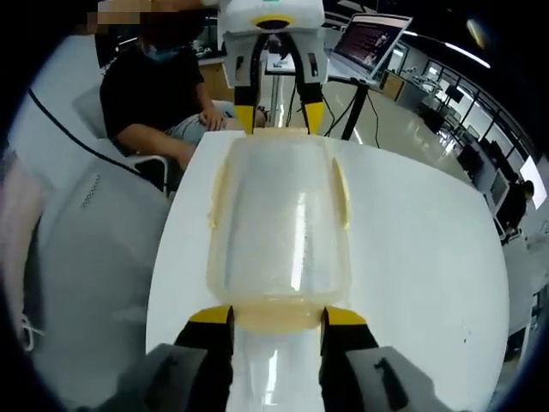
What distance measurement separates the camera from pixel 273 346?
0.579 feet

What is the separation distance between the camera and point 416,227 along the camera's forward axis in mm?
279

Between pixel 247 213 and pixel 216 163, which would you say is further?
pixel 216 163

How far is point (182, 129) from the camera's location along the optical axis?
0.555m

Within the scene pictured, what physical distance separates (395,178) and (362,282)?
26.6cm

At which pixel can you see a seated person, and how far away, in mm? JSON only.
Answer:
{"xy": [155, 95], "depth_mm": 433}

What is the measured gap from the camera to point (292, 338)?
183 mm

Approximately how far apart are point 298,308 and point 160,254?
21.1 cm

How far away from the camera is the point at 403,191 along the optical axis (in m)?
0.323

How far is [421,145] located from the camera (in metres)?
2.011

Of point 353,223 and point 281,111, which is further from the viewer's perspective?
point 281,111

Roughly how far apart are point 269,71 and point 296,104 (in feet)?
6.856

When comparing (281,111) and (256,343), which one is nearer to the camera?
(256,343)

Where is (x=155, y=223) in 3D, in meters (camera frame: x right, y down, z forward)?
(-0.191, 0.006, 0.241)

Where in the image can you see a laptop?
[373,43]

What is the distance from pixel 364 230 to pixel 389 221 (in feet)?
0.205

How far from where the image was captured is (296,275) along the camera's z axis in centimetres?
16.3

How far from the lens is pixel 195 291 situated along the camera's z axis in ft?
0.661

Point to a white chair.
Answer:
(94, 196)

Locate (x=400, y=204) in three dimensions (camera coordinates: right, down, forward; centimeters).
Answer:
(25.2, -3.0, 30.3)
